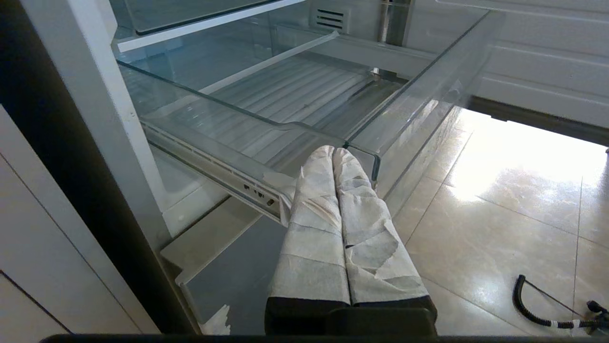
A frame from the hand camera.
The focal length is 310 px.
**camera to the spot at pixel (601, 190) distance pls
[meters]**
1.483m

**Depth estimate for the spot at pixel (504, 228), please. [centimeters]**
132.9cm

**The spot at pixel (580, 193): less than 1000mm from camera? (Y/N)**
N

